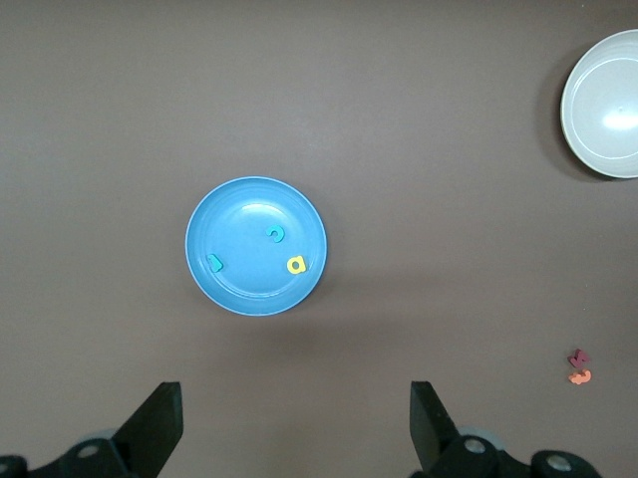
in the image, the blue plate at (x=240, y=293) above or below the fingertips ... above
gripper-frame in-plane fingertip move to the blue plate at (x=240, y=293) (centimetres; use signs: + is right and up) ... -11.0, -4.6
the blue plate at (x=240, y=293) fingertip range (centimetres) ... 41.8
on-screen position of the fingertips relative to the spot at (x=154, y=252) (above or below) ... below
